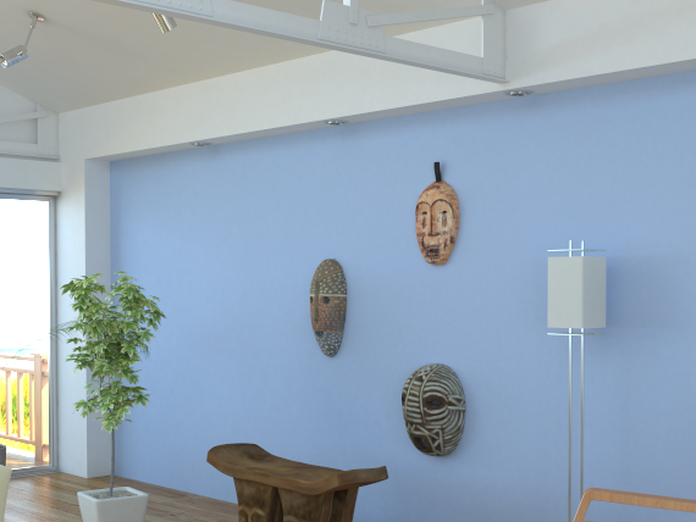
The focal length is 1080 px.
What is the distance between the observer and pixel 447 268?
17.6 feet

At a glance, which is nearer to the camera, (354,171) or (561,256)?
(561,256)

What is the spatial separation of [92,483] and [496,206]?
3.63 meters

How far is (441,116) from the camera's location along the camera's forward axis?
17.7 feet

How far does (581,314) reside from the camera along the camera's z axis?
4496mm

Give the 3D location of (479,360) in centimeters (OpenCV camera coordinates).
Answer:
(63, 48, 520)

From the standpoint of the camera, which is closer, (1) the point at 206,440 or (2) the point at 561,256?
(2) the point at 561,256

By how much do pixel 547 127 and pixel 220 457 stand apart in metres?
2.27

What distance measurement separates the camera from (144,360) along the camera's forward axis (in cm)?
726

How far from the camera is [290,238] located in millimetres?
6205

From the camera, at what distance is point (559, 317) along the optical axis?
4571 millimetres

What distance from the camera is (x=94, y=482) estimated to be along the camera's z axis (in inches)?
285

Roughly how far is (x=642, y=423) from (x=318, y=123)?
2389mm

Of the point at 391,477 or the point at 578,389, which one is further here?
the point at 391,477

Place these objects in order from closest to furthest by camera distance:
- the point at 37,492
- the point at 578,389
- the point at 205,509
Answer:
the point at 578,389 → the point at 205,509 → the point at 37,492

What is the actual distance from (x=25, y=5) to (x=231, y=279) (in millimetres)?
1955

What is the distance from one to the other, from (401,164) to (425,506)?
1752 mm

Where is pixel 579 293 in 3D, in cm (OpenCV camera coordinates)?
(96, 14, 451)

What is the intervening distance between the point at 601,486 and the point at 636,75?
5.78 ft

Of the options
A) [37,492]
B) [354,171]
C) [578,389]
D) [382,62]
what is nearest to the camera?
[578,389]

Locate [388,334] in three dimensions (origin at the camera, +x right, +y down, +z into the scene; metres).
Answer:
(0.21, 0.39, 5.63)

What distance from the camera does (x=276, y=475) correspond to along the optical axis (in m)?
5.10

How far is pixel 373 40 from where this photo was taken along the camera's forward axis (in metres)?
4.28
